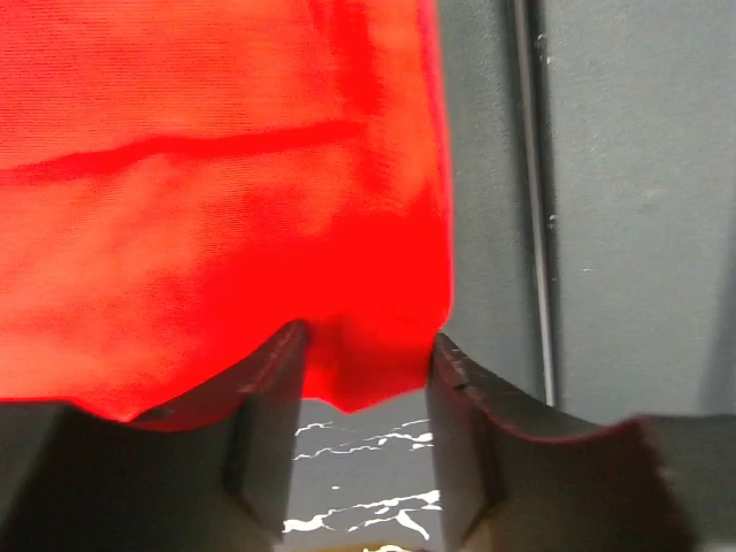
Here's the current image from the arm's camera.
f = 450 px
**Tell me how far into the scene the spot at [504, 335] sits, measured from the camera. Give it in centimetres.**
14.7 cm

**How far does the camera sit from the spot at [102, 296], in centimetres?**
13.5 cm

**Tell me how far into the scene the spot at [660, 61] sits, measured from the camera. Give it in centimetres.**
10.5 cm

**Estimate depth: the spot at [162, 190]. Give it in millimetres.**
122 mm

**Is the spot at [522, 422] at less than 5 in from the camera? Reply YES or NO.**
YES

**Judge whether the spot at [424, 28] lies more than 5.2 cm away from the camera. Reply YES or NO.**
YES

